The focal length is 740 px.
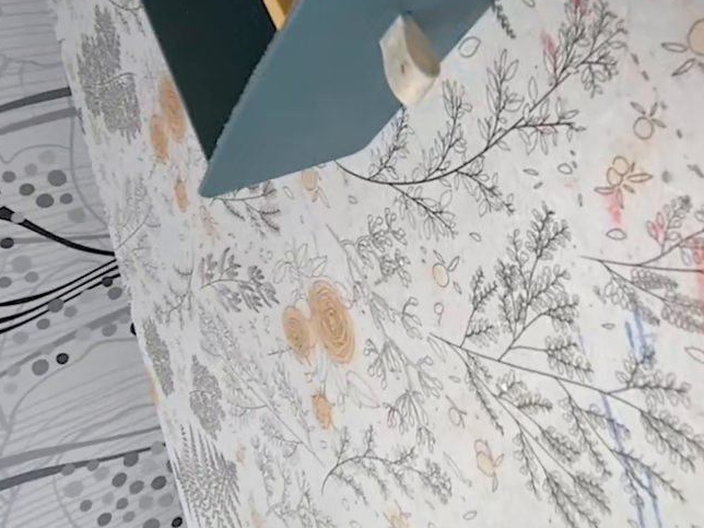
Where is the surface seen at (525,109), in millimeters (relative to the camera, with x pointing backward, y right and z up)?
(-215, 54, 44)

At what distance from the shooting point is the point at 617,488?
226 mm

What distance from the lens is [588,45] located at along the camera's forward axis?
0.621ft

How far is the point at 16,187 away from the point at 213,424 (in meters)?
0.295

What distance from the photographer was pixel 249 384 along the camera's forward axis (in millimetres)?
475

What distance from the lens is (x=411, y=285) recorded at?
29.5 centimetres

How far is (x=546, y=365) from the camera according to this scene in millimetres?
239

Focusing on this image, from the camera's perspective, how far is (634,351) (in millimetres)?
205

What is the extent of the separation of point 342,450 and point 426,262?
0.141 m

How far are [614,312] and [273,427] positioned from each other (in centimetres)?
28.9

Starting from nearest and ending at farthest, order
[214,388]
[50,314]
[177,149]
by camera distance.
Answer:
[177,149], [214,388], [50,314]

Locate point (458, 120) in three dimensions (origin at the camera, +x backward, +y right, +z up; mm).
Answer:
(-244, 37, 46)

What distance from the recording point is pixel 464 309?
269mm

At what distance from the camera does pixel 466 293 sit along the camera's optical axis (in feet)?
0.869

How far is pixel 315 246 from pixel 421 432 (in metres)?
0.096

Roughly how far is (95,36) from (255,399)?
0.898ft

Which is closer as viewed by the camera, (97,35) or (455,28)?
(455,28)

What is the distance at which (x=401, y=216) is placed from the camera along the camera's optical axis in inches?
11.32

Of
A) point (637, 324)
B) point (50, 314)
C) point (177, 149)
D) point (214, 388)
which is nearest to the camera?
point (637, 324)

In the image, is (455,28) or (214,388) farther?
(214,388)

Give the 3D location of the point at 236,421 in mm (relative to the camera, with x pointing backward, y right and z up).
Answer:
(-512, -71, -95)

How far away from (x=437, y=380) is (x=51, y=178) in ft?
1.718
